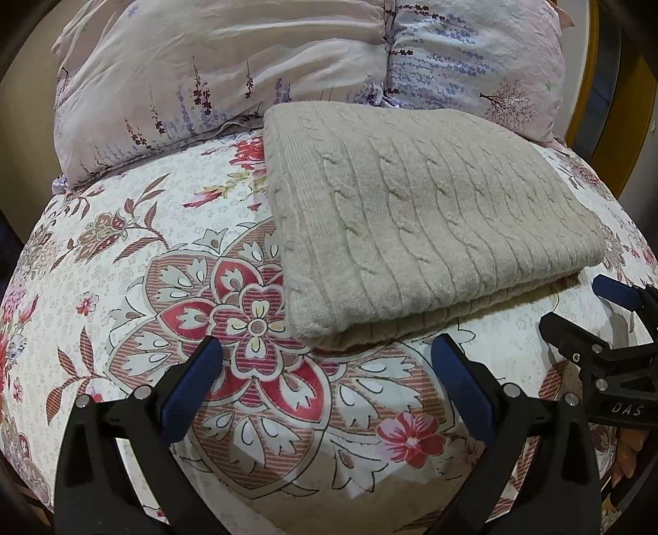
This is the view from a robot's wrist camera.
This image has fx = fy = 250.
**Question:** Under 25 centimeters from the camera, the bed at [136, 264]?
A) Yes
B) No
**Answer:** A) Yes

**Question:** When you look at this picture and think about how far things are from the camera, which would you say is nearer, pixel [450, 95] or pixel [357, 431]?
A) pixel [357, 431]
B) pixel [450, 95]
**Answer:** A) pixel [357, 431]

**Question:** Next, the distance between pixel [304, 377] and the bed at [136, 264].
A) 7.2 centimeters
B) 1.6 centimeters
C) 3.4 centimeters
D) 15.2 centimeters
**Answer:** D) 15.2 centimeters

